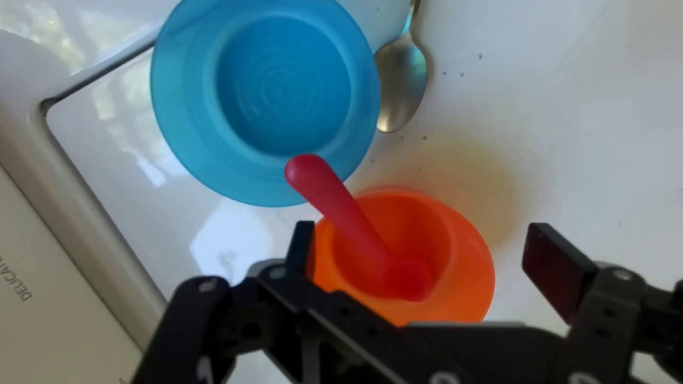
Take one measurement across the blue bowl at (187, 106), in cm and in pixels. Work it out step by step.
Actual size ≈ 12.0 cm
Edges: (152, 103), (379, 103)
Apparent size = 379 − 152 = 227 px
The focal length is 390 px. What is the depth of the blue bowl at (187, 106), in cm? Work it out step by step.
Distance from the camera = focal length × actual size / apparent size = 390 × 12.0 / 227 = 20.6 cm
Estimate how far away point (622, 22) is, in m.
0.212
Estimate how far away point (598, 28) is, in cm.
21.4
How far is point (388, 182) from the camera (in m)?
0.259
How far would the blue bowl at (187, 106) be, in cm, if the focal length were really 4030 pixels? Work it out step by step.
Distance from the camera = focal length × actual size / apparent size = 4030 × 12.0 / 227 = 213.0 cm
